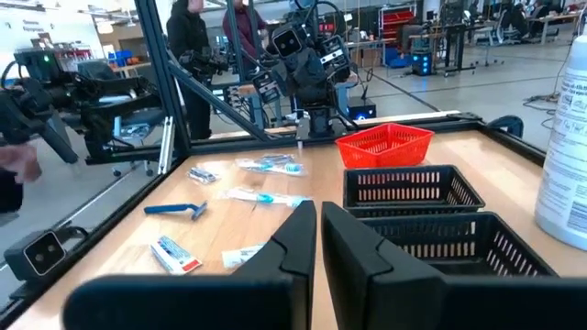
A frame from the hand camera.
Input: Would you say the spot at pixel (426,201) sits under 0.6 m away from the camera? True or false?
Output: true
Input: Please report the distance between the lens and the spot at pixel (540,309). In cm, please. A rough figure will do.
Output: 3 cm
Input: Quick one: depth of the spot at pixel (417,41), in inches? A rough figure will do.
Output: 180 in
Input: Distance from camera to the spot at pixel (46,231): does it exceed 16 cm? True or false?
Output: true
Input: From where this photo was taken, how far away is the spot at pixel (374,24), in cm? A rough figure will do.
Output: 454 cm
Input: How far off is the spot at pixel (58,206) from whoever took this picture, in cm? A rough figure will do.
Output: 240 cm
